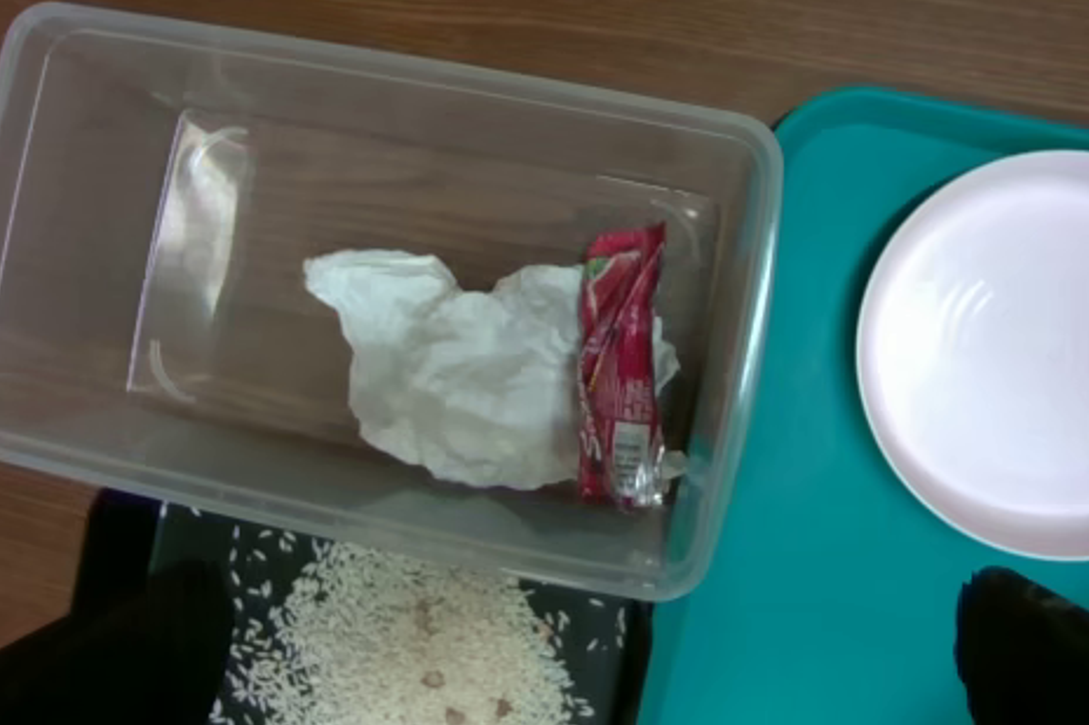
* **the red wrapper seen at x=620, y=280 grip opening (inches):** 1.4
